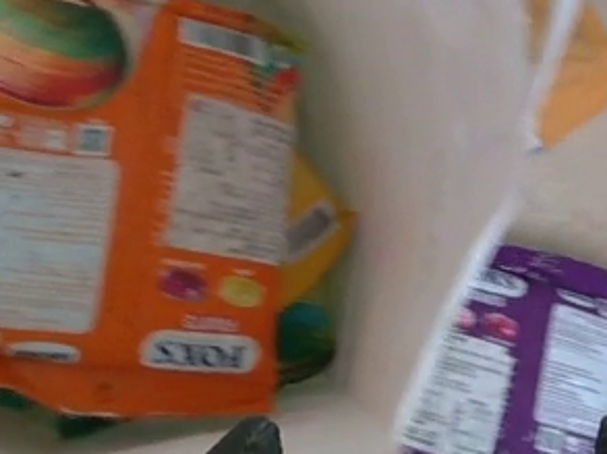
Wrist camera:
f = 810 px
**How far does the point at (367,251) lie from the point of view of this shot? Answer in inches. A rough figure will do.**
14

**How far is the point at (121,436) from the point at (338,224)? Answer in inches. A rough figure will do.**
5

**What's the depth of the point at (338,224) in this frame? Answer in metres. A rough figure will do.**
0.37

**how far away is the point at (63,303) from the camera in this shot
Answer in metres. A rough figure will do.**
0.29

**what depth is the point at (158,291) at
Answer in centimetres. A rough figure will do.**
31

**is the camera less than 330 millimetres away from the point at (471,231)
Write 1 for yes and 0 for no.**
1

